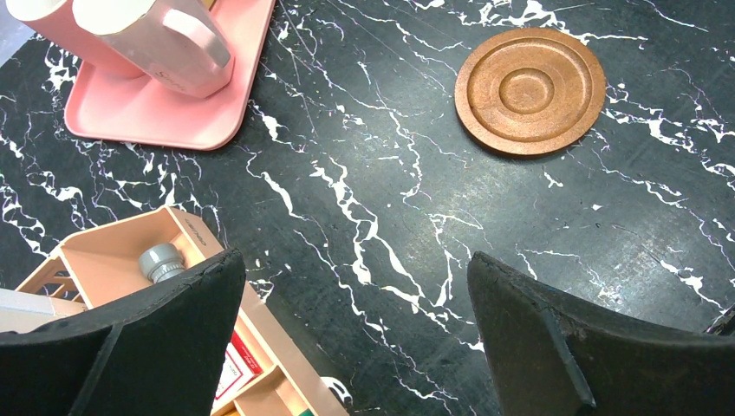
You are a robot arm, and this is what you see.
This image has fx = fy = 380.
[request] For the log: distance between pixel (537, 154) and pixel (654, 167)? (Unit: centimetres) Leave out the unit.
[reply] 7.9
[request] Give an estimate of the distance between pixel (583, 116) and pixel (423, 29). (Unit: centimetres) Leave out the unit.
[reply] 15.5
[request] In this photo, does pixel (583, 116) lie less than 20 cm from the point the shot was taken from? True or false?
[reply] false
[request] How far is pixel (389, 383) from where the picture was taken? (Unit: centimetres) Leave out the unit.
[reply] 27.3
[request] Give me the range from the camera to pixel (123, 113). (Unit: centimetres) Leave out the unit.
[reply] 39.6
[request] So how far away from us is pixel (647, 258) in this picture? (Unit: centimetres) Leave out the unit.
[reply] 25.1
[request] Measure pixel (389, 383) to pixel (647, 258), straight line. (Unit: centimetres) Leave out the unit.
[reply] 19.9
